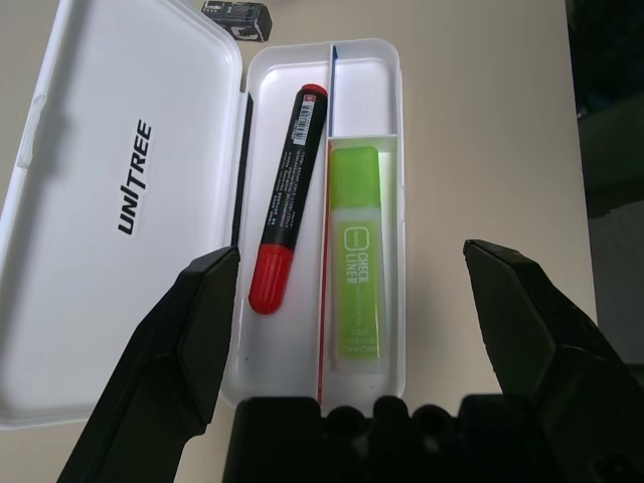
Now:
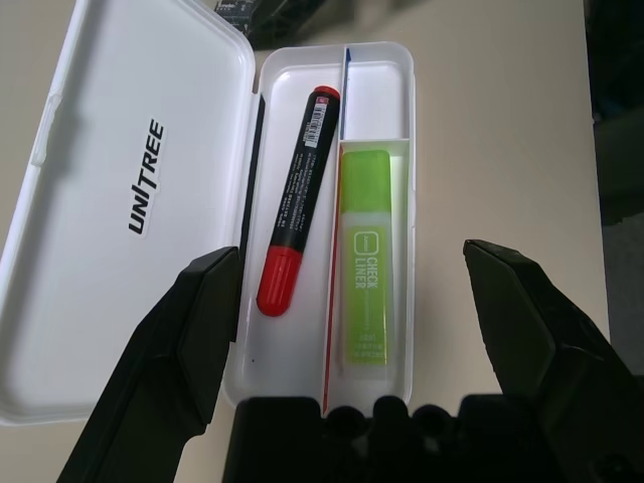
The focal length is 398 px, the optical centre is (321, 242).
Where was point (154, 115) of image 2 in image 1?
[142, 116]
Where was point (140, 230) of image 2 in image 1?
[130, 231]
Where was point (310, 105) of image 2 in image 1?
[298, 103]
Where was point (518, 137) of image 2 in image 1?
[504, 131]
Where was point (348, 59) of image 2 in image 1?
[335, 57]
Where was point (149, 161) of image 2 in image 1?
[137, 161]
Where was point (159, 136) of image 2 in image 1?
[147, 136]
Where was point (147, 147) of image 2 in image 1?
[135, 147]
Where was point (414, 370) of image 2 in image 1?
[406, 364]
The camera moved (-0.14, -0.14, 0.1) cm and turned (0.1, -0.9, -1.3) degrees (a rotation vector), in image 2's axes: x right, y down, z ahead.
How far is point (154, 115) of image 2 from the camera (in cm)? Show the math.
Match in image 1: (142, 116)
Lens distortion: small
Corrected for the turn = (142, 116) rotated by (-0.1, 0.9, 1.3) degrees = (152, 114)
Shift in x = 152 − 154 = -2 px, too small to triangulate
Depth by eye ≈ 18.0 cm
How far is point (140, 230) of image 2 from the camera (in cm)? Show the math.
Match in image 1: (130, 231)
Lens distortion: small
Corrected for the turn = (130, 231) rotated by (-0.1, 0.9, 1.3) degrees = (138, 228)
Shift in x = 138 − 140 = -2 px, too small to triangulate
Depth by eye ≈ 17.0 cm
